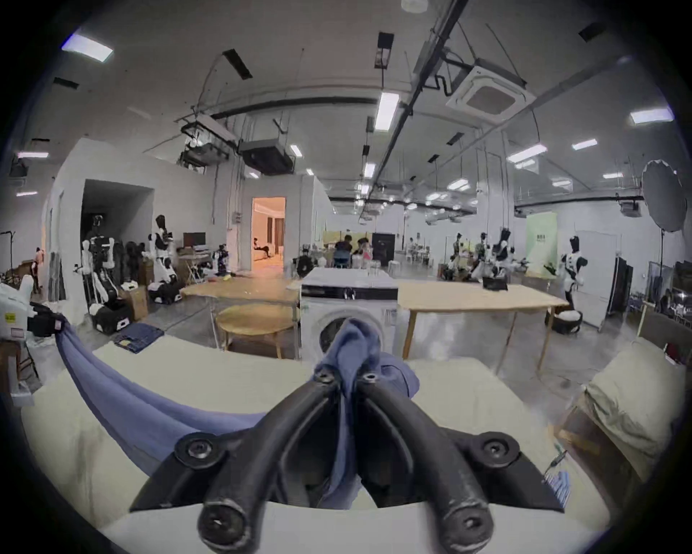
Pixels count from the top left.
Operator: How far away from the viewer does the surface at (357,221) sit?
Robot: I'd estimate 7.7m.
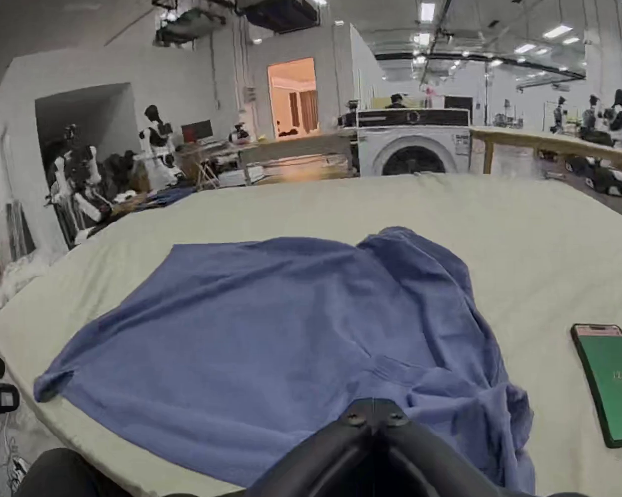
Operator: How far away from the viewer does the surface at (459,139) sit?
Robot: I'd estimate 1.2m.
